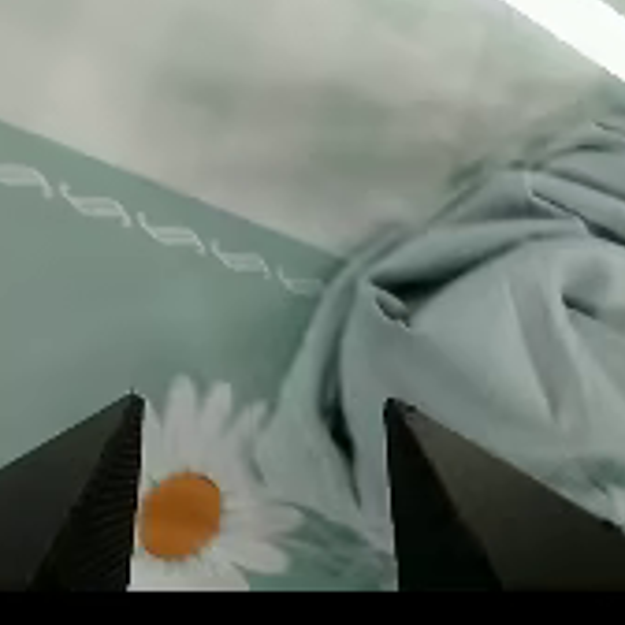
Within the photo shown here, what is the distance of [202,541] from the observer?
0.375m

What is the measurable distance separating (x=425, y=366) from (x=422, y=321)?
2.2 centimetres

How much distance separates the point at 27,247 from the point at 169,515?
4.83 inches

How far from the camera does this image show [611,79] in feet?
1.639

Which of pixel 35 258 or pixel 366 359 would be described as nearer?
pixel 35 258

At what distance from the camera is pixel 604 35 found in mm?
497

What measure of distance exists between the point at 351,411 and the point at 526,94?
19.3cm

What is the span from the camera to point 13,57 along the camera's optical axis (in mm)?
335

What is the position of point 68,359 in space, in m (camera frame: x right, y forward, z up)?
(-0.094, 0.344, -0.018)

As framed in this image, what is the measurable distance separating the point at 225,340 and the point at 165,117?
0.097 m

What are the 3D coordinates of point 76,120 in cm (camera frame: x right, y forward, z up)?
(-9.3, 34.7, 7.5)

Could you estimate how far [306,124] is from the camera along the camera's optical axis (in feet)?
1.316

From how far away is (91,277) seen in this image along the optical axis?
13.72 inches

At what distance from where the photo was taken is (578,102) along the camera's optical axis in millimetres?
487

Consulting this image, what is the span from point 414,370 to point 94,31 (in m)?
0.211

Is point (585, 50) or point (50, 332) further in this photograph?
point (585, 50)

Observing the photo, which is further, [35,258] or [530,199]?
[530,199]

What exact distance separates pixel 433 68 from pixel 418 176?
55mm

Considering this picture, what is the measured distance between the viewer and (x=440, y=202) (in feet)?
1.444

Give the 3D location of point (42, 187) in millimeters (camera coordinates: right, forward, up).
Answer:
(-103, 339, 48)

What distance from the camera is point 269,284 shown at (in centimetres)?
39.1
